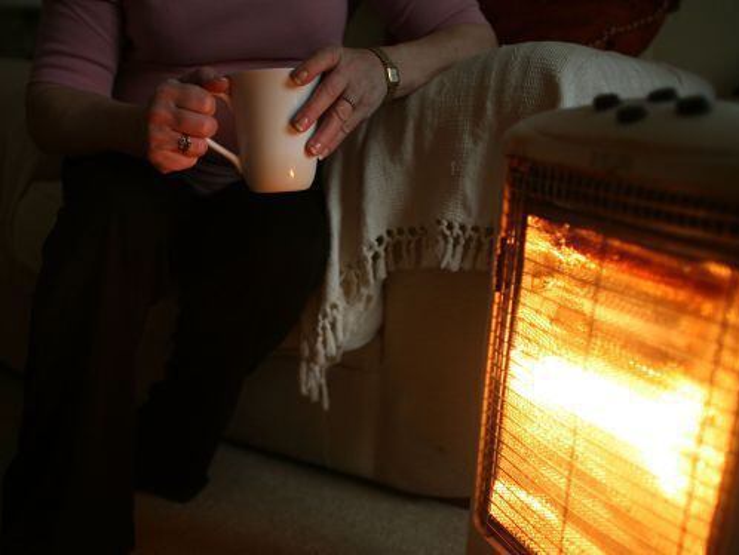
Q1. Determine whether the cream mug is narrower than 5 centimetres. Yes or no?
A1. No.

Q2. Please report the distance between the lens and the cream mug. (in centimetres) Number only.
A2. 73.7

